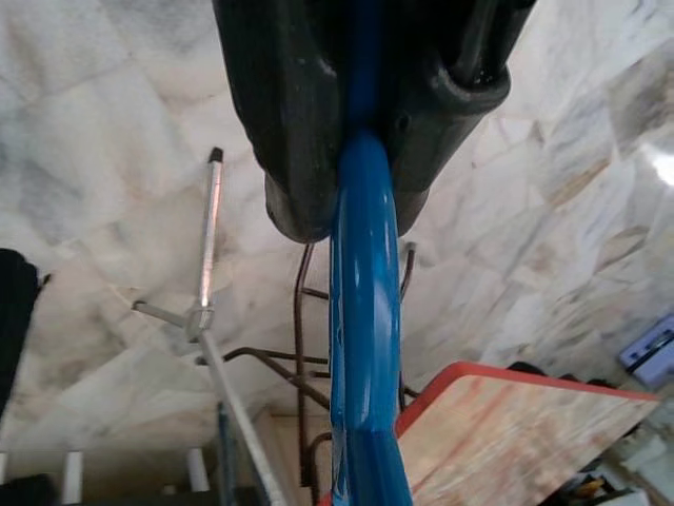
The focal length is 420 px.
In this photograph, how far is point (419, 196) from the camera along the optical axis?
0.08 metres

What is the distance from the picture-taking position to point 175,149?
0.89 m

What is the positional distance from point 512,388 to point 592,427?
363 millimetres

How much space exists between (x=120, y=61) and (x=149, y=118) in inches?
4.38

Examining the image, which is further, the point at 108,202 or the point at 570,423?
the point at 108,202

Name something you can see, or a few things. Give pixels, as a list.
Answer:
- blue hanger (363,317)

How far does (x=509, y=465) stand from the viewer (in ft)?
2.03

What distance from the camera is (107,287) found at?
102.5 centimetres

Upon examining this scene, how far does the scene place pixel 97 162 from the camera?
33.59 inches

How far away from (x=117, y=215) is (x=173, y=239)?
0.14 m

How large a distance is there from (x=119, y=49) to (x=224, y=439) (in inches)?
27.46

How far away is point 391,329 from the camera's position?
65 millimetres

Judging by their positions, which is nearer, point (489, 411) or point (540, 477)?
point (489, 411)

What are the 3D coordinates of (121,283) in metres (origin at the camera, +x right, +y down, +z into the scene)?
(-0.533, 0.067, 1.035)

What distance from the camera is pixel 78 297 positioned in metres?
1.01

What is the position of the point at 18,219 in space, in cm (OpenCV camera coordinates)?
(-65.8, -7.5, 85.9)

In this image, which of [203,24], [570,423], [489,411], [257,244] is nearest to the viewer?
[489,411]

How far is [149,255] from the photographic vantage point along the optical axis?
1.02 m
